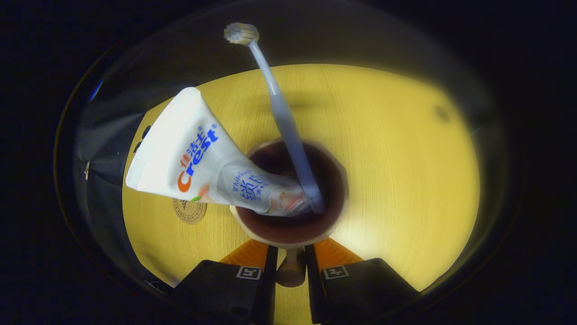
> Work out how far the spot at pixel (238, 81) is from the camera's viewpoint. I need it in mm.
258
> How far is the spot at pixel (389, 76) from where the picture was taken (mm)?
217
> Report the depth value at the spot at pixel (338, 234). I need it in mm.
159
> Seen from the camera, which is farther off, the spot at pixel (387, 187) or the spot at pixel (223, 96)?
spot at pixel (223, 96)
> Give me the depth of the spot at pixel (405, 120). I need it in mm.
184
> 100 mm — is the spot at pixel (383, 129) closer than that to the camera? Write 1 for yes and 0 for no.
0
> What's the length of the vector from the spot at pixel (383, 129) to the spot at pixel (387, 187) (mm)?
102
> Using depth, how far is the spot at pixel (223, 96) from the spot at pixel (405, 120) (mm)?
361
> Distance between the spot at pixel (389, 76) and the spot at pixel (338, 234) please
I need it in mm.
395
